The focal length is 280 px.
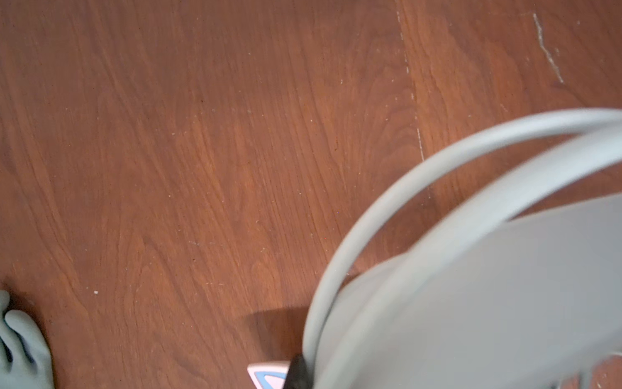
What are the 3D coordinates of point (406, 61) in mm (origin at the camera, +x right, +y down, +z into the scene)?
(74, -96, 219)

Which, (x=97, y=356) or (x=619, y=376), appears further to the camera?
(x=97, y=356)

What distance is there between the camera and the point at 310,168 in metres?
0.232

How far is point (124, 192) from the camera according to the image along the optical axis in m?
0.254

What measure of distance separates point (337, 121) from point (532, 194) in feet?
0.609

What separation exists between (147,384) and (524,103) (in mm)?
397

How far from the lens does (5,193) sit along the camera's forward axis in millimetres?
269

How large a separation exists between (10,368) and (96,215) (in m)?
0.161

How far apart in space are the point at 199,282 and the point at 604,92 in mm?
349

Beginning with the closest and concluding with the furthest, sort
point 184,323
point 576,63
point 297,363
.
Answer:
1. point 297,363
2. point 576,63
3. point 184,323

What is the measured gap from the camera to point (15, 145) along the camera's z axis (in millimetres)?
264

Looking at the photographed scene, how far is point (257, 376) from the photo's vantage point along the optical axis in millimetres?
213

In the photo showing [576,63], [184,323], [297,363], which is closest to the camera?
[297,363]

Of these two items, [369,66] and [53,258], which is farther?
[53,258]

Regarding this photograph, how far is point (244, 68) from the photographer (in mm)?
234

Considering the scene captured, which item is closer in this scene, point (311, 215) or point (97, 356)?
point (311, 215)

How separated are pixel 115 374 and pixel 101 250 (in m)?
0.114

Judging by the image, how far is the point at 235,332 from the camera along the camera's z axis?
0.817ft

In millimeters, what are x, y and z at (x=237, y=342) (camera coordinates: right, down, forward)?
(-66, 125, 249)

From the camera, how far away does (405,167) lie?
224 millimetres

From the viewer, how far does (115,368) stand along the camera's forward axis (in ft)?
0.874

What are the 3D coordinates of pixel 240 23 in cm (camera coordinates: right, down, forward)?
(-5.7, -13.0, 23.3)

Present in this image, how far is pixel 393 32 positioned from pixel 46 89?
304 mm
